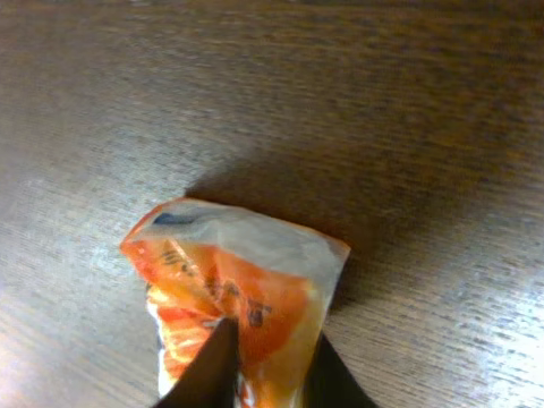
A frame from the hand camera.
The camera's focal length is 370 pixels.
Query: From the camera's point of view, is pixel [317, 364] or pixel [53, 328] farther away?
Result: Pixel [53, 328].
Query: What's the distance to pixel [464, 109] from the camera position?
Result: 6.6 centimeters.
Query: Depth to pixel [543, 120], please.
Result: 6.2 centimeters.
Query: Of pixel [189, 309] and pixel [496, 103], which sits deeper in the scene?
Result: Pixel [189, 309].
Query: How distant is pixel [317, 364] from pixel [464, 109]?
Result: 5.4 centimeters.
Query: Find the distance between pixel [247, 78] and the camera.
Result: 8.1 centimeters.
